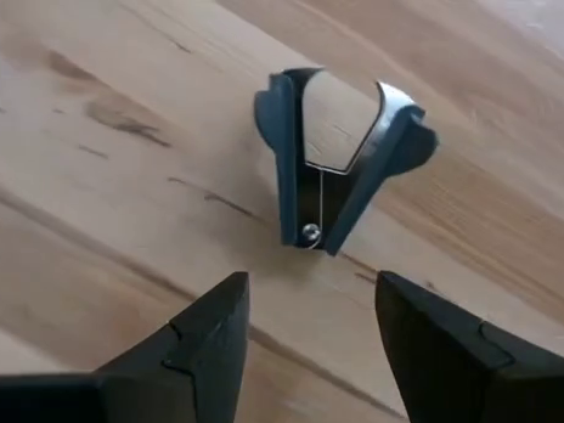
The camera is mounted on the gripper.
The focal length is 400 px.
Q1. How far must I translate sideways so my jaws align with the dark blue staple remover at pixel column 326, row 193? Answer in inches.
A1. 0.1 inches to the right.

Q2. Please report the up or down distance, in the wrist camera image, between the gripper's pointing line and the dark blue staple remover at pixel column 326, row 193. Answer in inches.
A2. 0.9 inches up.

Q3. Robot, how far forward along the tool axis is the dark blue staple remover at pixel column 326, row 193 from your fingertips? Answer in inches.
A3. Roughly 0.6 inches.

